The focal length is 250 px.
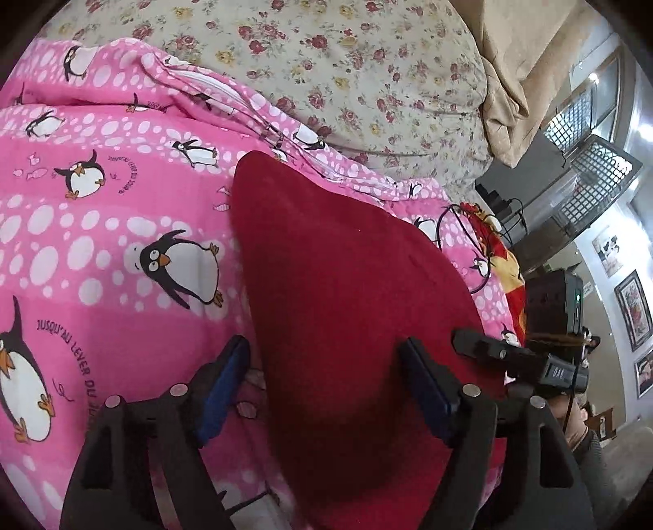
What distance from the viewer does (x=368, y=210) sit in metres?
0.208

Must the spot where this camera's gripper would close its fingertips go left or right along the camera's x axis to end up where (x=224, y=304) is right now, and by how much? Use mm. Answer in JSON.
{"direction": "left", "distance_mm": 52}

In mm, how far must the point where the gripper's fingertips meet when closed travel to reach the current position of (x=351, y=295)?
27

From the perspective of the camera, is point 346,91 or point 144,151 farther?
point 346,91

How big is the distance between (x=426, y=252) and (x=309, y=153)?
0.650 feet

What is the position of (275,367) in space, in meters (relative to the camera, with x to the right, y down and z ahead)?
(-0.023, 0.042, 0.105)

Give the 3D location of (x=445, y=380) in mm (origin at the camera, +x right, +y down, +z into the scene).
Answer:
(45, 40, 81)

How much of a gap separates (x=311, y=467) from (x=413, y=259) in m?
0.161

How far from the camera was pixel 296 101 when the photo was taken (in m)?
0.261

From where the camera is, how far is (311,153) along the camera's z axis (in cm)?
30.0

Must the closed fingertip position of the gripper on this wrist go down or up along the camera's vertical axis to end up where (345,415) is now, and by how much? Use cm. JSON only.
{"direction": "down", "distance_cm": 2.8}

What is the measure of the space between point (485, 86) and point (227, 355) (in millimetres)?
749

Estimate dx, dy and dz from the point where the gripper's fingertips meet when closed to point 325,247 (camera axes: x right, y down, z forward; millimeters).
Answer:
(-1, -50, 14)

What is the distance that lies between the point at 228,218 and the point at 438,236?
1.099 ft

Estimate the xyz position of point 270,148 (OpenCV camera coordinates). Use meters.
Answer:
(-0.067, -0.149, 0.267)

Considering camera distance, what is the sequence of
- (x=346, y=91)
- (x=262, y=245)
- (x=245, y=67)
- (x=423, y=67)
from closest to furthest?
(x=262, y=245)
(x=245, y=67)
(x=346, y=91)
(x=423, y=67)

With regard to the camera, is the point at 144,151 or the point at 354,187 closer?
the point at 144,151

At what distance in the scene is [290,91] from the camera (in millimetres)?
255

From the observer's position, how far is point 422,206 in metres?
0.418

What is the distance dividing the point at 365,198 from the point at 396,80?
0.249 m

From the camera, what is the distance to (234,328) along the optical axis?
0.375 feet

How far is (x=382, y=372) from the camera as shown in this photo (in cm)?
11.4

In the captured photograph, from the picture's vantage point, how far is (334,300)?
12.5 cm

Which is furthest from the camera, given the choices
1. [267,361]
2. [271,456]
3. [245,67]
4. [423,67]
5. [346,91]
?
[423,67]

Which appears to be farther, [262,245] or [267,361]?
[262,245]

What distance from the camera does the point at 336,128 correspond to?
299 millimetres

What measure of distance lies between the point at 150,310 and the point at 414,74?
1.752 ft
